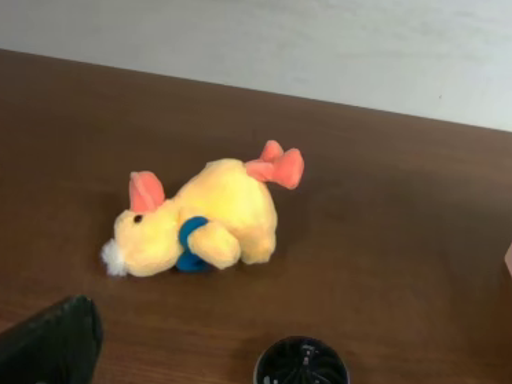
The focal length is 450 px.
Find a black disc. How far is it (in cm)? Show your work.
Position in the image: (302, 375)
Endpoints: (255, 370), (346, 370)
Span in pixels = 346 − 255 = 91 px
Physical span ≈ 4.8 cm
Depth = focal length × physical span / span in pixels = 450 × 4.8 / 91 = 23.7 cm
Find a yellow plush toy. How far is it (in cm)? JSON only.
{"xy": [192, 231], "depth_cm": 29.2}
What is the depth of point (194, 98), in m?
0.58
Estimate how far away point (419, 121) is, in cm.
61.3
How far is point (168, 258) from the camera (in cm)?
29.8
